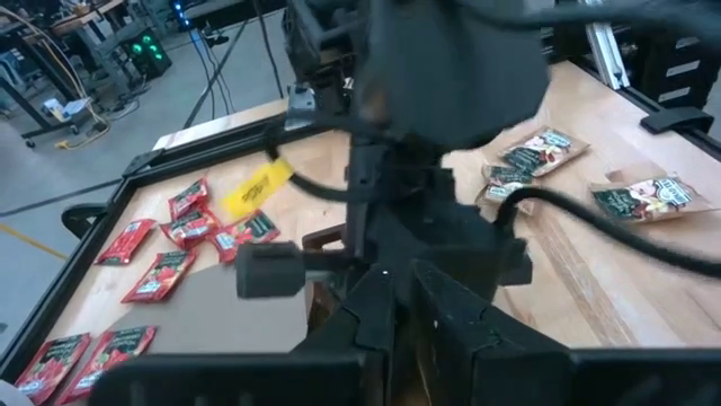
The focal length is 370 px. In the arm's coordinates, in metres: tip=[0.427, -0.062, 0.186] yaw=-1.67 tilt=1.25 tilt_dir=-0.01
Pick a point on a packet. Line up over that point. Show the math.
Packet: pixel (61, 351)
Where the gripper would land: below the image
Gap right in the image: about -0.390 m
Gap up in the image: about 0.127 m
Image right, in the arm's axes = (cos(yaw), sin(yaw)) = (cos(-1.67), sin(-1.67)) = (-0.099, -0.995)
Image up, in the arm's axes = (-sin(yaw), cos(yaw)) = (0.995, -0.099)
Move = gap right * image right + gap up * image up = -0.390 * (-0.099, -0.995) + 0.127 * (0.995, -0.099) = (0.165, 0.375) m
Goal = tip + move = (0.427, -0.062) + (0.165, 0.375) = (0.592, 0.313) m
Length of the move = sqrt(0.165^2 + 0.375^2) = 0.410 m
Already lined up (within 0.02 m)? 0.410 >= 0.02, so no
